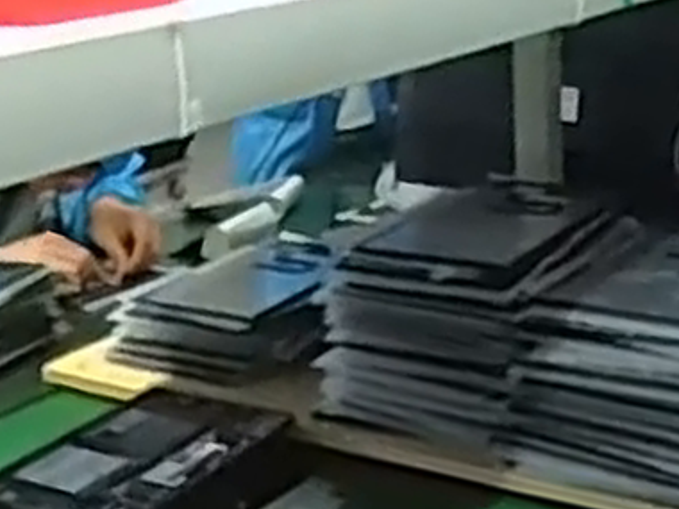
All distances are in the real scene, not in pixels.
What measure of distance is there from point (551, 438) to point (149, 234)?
86.3 cm

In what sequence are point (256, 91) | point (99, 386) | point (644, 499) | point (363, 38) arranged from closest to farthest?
point (256, 91) → point (363, 38) → point (644, 499) → point (99, 386)

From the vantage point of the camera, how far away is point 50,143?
1.710 feet

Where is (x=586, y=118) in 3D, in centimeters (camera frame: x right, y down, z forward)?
(30.2, -16.7, 173.0)

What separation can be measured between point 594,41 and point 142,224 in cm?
65.3

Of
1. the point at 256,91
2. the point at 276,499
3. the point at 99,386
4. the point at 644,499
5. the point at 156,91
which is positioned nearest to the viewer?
the point at 156,91

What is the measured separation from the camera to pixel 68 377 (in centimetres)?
149.8

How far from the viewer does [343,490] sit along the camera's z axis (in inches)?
50.48

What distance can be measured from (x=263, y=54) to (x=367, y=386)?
68.0cm

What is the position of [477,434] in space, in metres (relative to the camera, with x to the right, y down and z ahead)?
(0.118, 0.154, 1.229)

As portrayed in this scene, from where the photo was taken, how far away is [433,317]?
4.072ft

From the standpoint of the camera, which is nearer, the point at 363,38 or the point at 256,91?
the point at 256,91

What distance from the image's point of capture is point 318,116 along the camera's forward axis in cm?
255.3

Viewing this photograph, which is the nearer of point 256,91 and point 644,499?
point 256,91

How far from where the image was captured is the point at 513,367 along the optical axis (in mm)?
1204

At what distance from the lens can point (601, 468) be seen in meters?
1.161

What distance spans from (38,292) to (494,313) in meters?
0.612

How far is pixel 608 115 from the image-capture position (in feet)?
5.610

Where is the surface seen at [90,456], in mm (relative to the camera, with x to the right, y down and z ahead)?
(-223, 180, 1258)

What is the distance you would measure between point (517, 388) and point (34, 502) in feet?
1.379

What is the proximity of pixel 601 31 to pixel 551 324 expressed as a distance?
63.0cm

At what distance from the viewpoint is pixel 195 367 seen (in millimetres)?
1476
